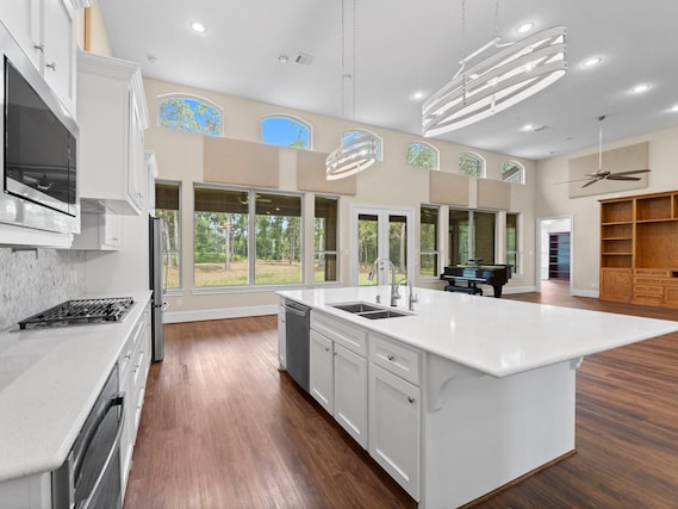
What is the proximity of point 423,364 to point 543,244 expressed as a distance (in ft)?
49.9

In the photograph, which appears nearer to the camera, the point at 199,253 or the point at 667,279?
the point at 199,253

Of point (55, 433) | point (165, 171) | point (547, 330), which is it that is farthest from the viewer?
point (165, 171)

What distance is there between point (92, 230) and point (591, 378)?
4711 millimetres

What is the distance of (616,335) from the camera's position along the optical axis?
63.3 inches

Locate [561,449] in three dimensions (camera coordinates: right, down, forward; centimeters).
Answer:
(136, 120, 208)

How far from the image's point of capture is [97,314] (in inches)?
77.2

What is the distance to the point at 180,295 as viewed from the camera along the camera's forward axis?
562 centimetres

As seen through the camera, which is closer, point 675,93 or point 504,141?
point 675,93

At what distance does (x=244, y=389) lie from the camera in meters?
3.02

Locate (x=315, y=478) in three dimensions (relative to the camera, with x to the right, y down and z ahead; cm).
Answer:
(-14, 128, 187)

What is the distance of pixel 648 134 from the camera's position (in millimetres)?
8082

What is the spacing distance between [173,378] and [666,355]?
5.62m

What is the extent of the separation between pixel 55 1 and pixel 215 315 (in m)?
5.09

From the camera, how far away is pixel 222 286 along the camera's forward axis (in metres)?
6.04

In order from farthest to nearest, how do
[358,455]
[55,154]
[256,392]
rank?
[256,392] → [358,455] → [55,154]

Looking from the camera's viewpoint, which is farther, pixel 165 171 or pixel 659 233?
pixel 659 233

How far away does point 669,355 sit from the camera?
4.09 m

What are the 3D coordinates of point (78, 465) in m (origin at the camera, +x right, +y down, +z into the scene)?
(-0.70, 0.56, 0.85)

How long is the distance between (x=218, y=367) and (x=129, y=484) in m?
1.76

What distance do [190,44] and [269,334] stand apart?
13.8 feet

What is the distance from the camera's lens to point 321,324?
2543 mm

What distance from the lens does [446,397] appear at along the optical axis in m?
1.60
